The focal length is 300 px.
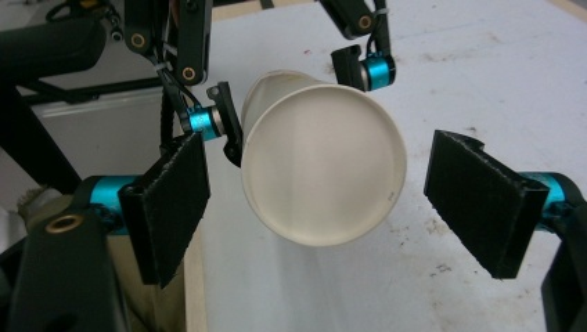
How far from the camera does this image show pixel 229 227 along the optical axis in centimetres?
23.5

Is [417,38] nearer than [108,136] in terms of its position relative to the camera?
Yes

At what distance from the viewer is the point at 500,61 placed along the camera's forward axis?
13.65 inches

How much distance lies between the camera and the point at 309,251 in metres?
0.22

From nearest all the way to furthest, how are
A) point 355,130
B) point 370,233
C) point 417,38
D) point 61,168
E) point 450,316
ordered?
1. point 355,130
2. point 450,316
3. point 370,233
4. point 417,38
5. point 61,168

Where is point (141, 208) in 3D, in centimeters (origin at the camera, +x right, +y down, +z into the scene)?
(-3.5, 1.0, 6.9)

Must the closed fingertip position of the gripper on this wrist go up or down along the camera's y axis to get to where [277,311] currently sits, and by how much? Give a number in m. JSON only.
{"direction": "down", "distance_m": 0.089}

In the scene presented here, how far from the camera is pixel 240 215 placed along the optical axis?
240 millimetres

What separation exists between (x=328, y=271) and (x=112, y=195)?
16.2 centimetres

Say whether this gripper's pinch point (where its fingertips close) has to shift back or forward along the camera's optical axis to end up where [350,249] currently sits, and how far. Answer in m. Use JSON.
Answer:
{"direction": "forward", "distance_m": 0.105}

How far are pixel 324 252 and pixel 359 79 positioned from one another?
131 mm

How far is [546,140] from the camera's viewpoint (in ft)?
0.89

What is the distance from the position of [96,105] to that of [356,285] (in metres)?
1.50

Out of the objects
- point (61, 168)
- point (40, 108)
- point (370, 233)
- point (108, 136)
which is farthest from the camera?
point (40, 108)

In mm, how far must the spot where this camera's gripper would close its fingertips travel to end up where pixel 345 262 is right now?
121

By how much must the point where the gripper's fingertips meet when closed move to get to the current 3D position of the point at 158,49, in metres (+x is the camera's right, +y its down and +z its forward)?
(-0.063, -0.054, 0.009)

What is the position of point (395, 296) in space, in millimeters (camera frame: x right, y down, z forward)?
(67, 86, 197)

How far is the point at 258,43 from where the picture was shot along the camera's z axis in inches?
15.58

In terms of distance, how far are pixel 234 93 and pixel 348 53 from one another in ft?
0.73

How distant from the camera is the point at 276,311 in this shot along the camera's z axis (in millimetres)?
195

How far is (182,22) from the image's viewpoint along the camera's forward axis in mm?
116

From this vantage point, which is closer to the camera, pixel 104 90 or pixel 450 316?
pixel 450 316

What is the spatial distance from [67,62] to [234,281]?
0.30m

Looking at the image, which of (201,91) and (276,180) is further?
(201,91)

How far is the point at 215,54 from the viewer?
0.39 metres

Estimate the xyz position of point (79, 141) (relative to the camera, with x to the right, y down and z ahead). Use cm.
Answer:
(-86.2, -9.6, 120.7)

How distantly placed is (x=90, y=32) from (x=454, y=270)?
42.6cm
